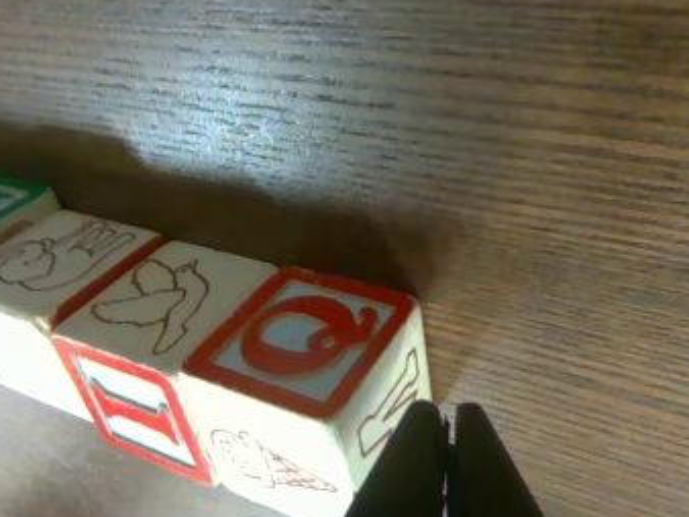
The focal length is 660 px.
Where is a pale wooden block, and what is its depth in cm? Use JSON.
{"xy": [129, 338], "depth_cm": 11.2}
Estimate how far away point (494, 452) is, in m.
0.076
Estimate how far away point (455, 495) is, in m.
0.070
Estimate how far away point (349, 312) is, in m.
0.113
